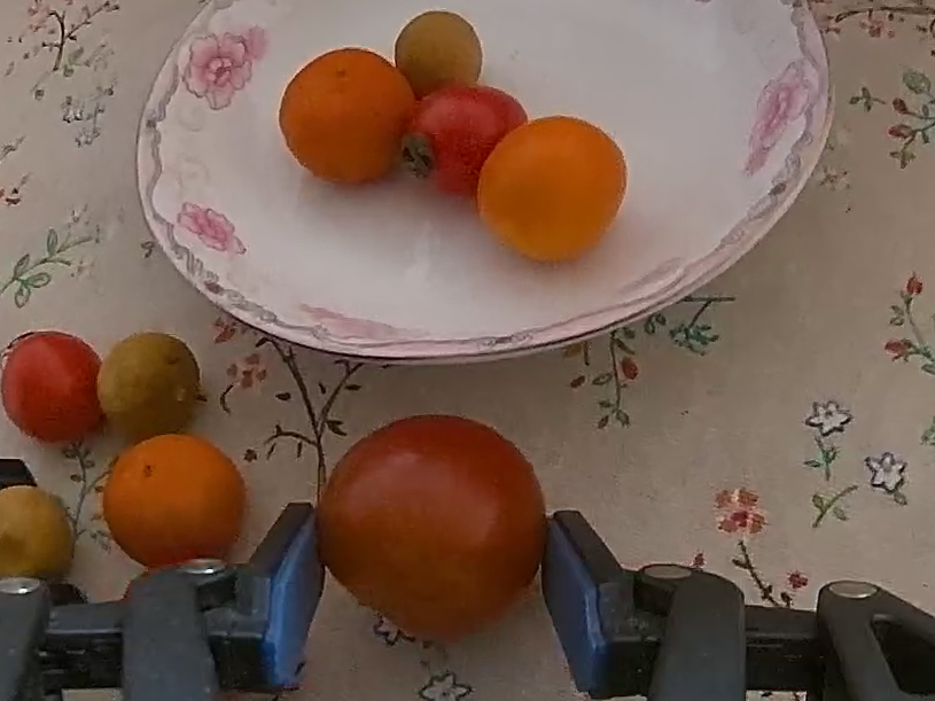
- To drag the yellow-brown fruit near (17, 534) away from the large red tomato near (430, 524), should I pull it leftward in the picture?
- Yes
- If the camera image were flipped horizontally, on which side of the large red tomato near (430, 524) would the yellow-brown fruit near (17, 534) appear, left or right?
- Right
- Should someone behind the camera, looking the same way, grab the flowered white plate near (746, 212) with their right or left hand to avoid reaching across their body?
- Right
